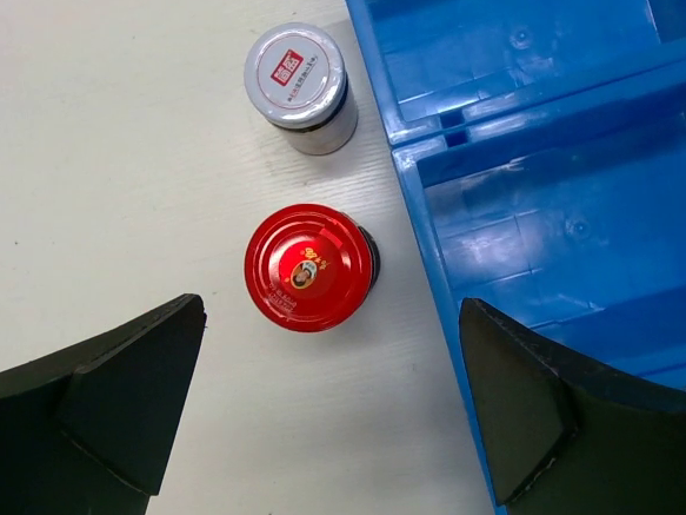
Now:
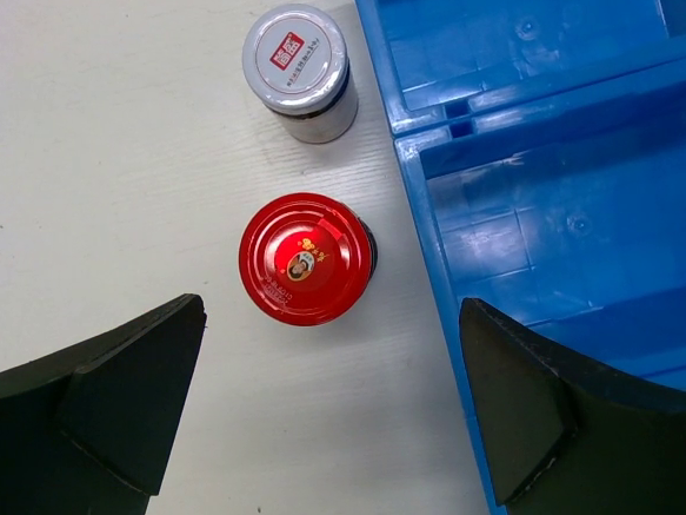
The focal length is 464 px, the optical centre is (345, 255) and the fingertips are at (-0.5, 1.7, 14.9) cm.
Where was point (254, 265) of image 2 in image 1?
[259, 274]
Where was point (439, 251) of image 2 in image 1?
[438, 257]
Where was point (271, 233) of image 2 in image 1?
[274, 244]
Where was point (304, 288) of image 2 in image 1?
[307, 295]
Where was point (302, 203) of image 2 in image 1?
[304, 214]
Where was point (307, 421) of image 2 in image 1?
[315, 426]
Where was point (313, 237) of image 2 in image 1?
[315, 246]
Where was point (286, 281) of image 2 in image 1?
[290, 289]
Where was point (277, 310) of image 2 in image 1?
[282, 317]
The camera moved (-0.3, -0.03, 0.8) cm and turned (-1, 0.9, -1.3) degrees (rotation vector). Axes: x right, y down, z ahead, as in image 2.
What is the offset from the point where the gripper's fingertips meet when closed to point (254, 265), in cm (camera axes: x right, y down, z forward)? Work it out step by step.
In image 1: (259, 274)
Lens distortion: small
Without the rotation = (259, 274) rotated by (1, -0.9, 1.3) degrees = (251, 264)
Disparity in x = 251 - 254 = -3 px, too small to triangulate
Estimated depth: about 22.9 cm
Right of the camera = (x - centre x) * depth / focal length = (254 - 345) * 22.9 / 464 = -4.5 cm
Down from the camera = (y - centre y) * depth / focal length = (265 - 255) * 22.9 / 464 = 0.5 cm
From the fingertips = (right, down, depth) - fingertips = (-4.5, 0.5, 22.9) - (-0.5, 1.7, 14.9) = (-4.0, -1.2, 8.0) cm
Would closing now pinch that exact spot? no
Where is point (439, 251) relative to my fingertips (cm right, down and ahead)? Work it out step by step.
In image 1: (438, 257)
Lens distortion: small
Without the rotation = (438, 257) rotated by (1, -0.9, 1.3) degrees = (430, 251)
Disparity in x = 430 - 439 = -9 px, too small to triangulate
Estimated depth: about 24.4 cm
Right of the camera = (x - centre x) * depth / focal length = (439 - 345) * 24.4 / 464 = 4.9 cm
Down from the camera = (y - centre y) * depth / focal length = (251 - 255) * 24.4 / 464 = -0.2 cm
From the fingertips = (right, down, depth) - fingertips = (4.9, -0.2, 24.4) - (-0.5, 1.7, 14.9) = (5.4, -1.9, 9.5) cm
Would closing now pinch that exact spot? no
